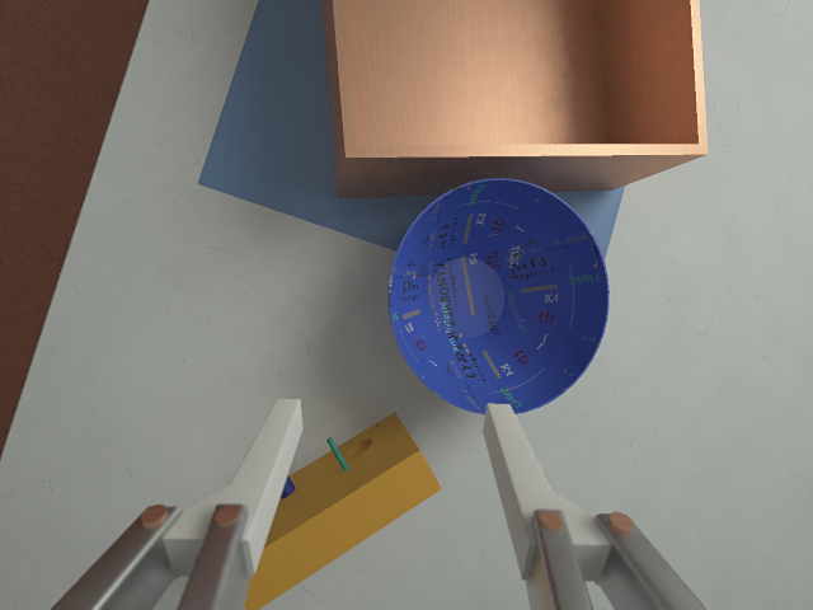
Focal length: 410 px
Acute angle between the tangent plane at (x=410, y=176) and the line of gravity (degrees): 0°
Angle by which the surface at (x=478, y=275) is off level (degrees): 0°
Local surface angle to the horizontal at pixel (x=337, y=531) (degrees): 0°
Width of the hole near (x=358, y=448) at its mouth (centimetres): 2.6 cm
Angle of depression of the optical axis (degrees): 78°
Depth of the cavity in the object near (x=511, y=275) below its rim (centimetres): 8.4 cm
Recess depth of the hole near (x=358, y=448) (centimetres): 0.6 cm
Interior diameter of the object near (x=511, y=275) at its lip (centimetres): 18.0 cm
